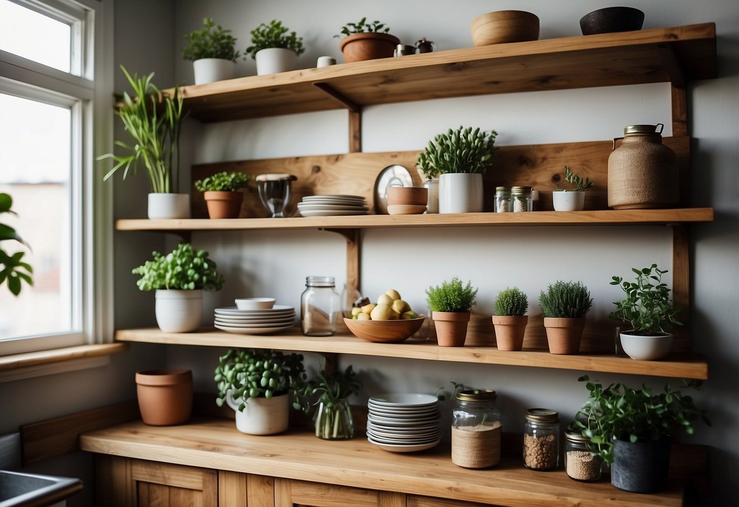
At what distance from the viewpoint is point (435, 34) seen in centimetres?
227

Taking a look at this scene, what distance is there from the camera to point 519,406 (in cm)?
213

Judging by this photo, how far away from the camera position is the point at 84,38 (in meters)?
2.35

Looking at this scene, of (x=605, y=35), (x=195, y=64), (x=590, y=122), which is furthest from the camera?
(x=195, y=64)

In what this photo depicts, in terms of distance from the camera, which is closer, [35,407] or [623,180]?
[623,180]

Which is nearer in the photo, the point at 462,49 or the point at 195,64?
the point at 462,49

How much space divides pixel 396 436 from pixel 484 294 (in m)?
0.58

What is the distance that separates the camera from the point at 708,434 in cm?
190

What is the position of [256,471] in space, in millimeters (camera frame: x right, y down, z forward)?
(-366, 705, 1980)

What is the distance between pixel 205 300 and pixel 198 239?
263mm

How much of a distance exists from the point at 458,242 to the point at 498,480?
0.82 m

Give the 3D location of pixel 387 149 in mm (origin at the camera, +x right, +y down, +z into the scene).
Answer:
(67, -396, 2342)

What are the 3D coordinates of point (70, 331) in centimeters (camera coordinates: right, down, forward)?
(-111, 29, 229)

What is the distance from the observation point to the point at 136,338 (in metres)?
2.34

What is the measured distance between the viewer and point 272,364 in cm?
227

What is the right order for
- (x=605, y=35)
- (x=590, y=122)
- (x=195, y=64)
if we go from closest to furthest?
(x=605, y=35), (x=590, y=122), (x=195, y=64)

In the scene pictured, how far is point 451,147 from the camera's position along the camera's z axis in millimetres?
2049

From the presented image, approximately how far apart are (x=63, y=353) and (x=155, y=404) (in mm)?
396

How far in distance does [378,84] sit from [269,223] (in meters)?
0.62

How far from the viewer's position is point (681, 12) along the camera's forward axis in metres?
1.96

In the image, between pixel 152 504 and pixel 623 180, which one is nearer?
pixel 623 180

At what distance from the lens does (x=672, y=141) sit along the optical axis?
1.92 m

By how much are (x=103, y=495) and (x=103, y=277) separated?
81 centimetres
